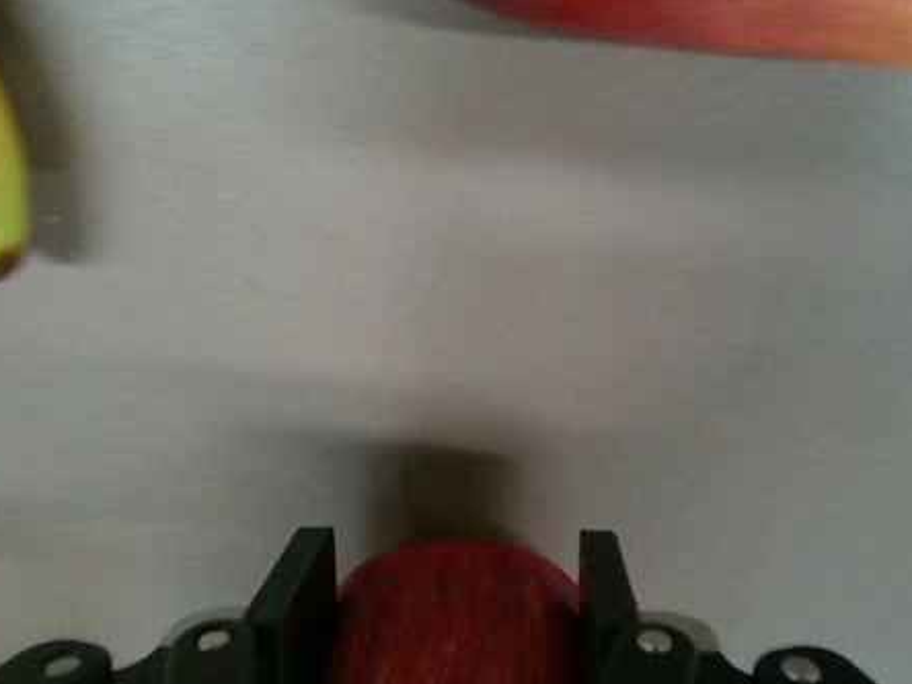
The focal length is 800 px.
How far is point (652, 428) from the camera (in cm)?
17.5
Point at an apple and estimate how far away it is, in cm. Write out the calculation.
Location: (452, 680)
Endpoints: (329, 660), (580, 660)
Size in the image = 580 − 329 = 251 px
Physical size ≈ 4.1 cm
Distance from the camera = focal length × physical size / size in the image = 800 × 4.1 / 251 = 13.1 cm
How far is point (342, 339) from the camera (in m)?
0.17
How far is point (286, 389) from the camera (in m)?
0.17
